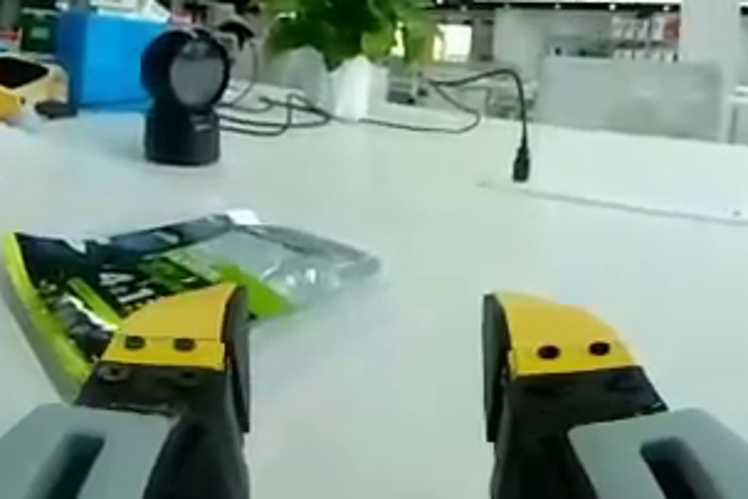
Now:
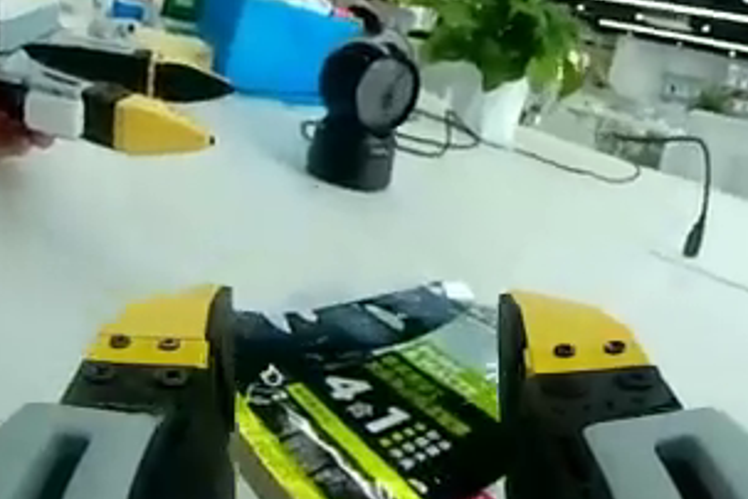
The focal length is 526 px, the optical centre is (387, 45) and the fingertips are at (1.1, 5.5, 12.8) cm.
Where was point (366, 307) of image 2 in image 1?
[154, 232]
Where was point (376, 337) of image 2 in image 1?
[151, 248]
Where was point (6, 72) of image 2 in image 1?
out of view
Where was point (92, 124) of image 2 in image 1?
out of view
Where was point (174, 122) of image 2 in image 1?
out of view
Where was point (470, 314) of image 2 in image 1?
[246, 231]
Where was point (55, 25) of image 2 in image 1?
out of view
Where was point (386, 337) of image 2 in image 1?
[159, 248]
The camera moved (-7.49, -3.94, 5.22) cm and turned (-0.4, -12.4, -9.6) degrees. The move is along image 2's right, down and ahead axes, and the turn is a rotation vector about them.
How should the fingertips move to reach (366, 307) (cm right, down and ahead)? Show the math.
Match in image 1: (154, 232)
Lens distortion: noticeable, but triangulation still works here
Corrected for the turn = (154, 232) rotated by (0.4, 12.4, 9.6) degrees = (255, 185)
Parallax in y = 185 - 307 = -122 px
Pixels from centre = 185 - 45 = 140 px
Depth = (focal length * move down - pixels from centre * move ahead) / parallax = (526 * (-3.94) - 140 * 5.22) / (-122) = (-2072.44 - 730.8) / (-122) = -2803.24 / (-122) = 23.0 cm
Right of the camera: about -1.0 cm
Down from the camera: about 12.6 cm
Offset = (right, down, depth) - fingertips = (-1.0, 12.6, 23.0) - (1.1, 5.5, 12.8) = (-2.1, 7.1, 10.2) cm
Would the fingertips close on that exact spot? no
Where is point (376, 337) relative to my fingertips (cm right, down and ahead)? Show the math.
Match in image 1: (151, 248)
Lens distortion: too large to triangulate
Depth: about 19.8 cm
Right of the camera: about -0.5 cm
Down from the camera: about 12.4 cm
Offset = (right, down, depth) - fingertips = (-0.5, 12.4, 19.8) - (1.1, 5.5, 12.8) = (-1.6, 6.9, 7.0) cm
Would the fingertips close on that exact spot? no
